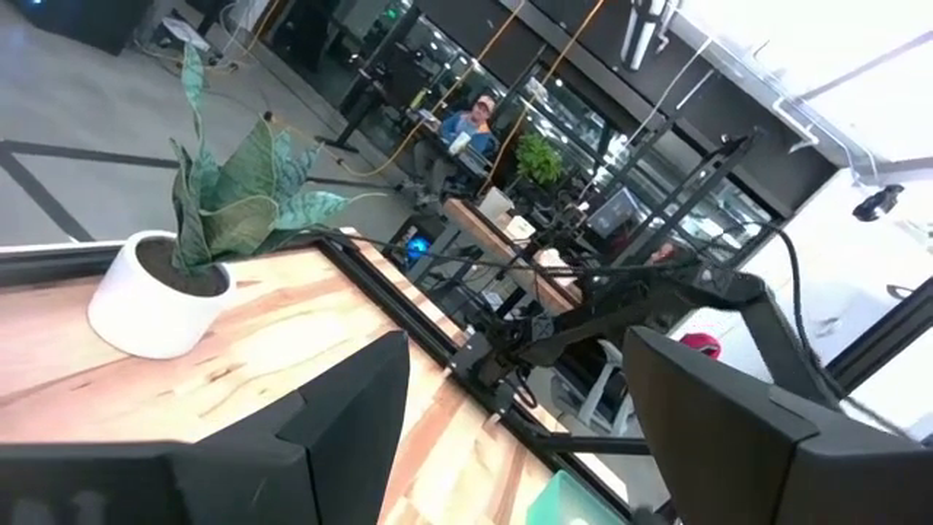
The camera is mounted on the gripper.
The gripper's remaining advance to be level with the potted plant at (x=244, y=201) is 9 inches.
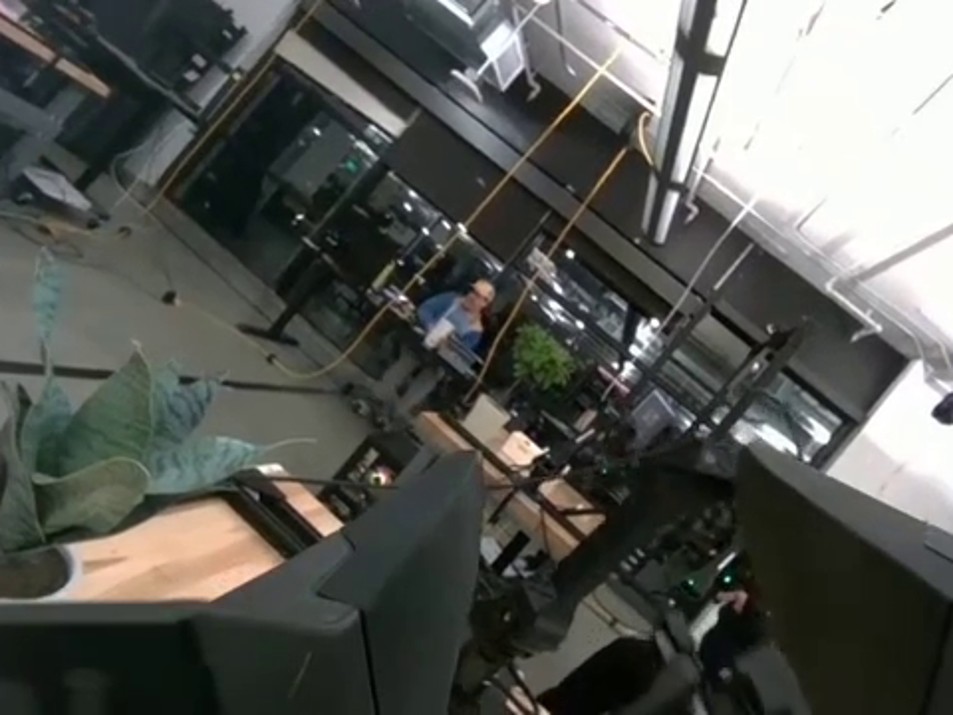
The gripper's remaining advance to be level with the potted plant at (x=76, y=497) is 8 inches.
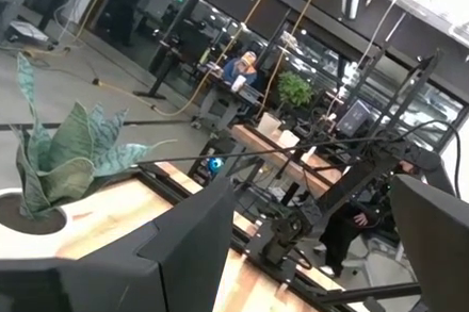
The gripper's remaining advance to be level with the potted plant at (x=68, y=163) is 8 inches.
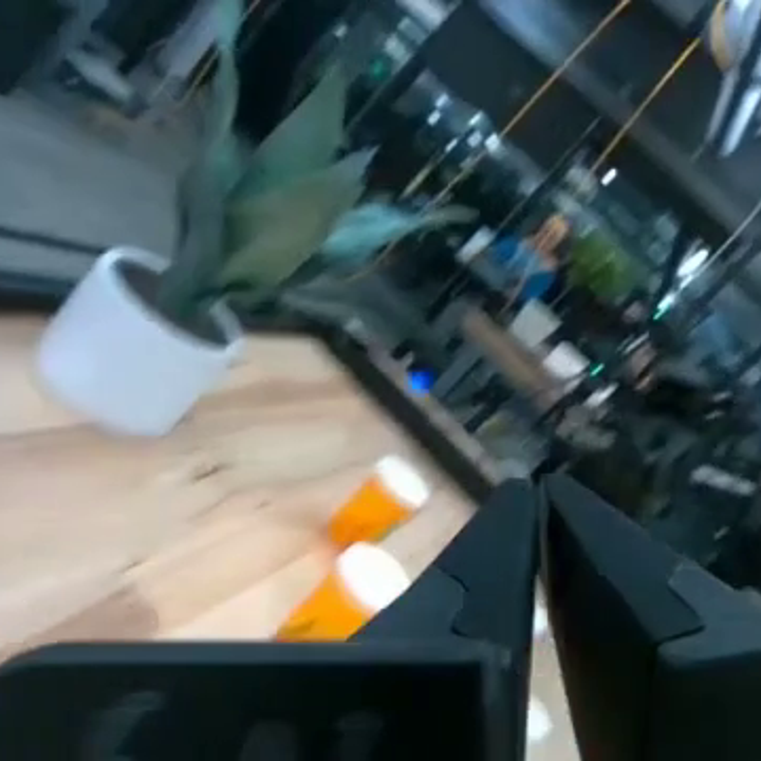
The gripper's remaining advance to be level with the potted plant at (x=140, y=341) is 11 inches.
